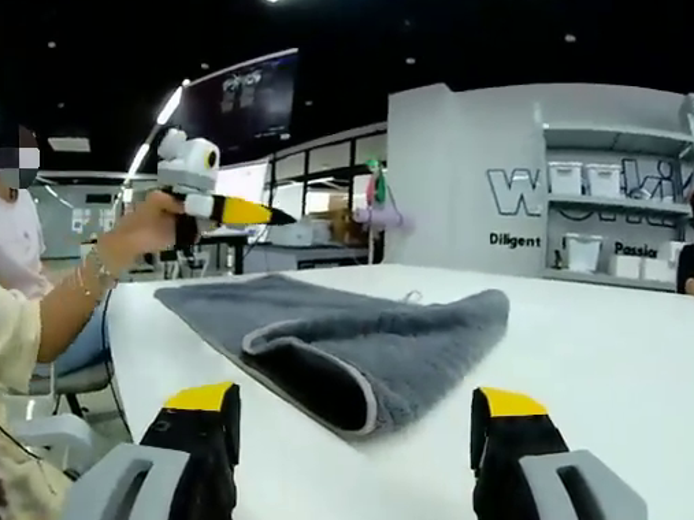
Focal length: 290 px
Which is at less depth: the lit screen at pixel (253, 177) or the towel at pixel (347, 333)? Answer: towel
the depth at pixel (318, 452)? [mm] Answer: 141
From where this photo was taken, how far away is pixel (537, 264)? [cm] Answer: 228.3
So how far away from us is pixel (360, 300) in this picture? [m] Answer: 0.521
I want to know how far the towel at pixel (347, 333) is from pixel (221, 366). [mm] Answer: 136
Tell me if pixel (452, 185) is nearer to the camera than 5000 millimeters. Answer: Yes
